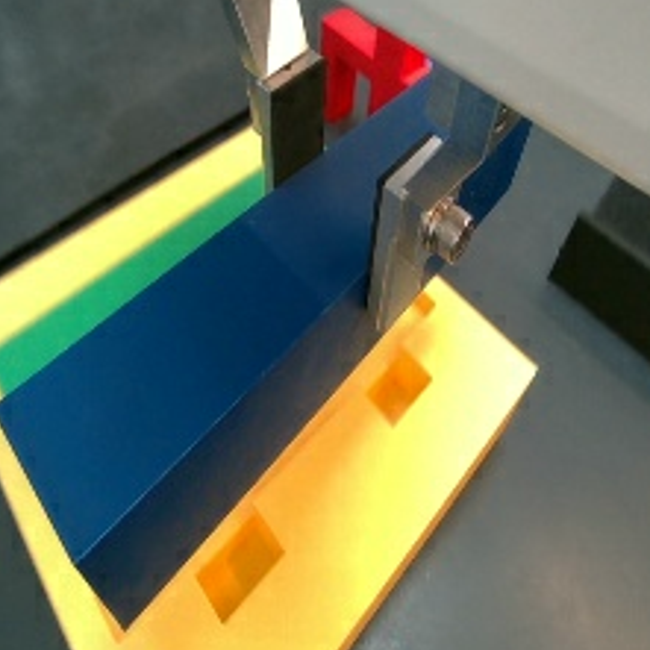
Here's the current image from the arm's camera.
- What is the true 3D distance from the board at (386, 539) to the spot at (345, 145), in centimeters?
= 12.5
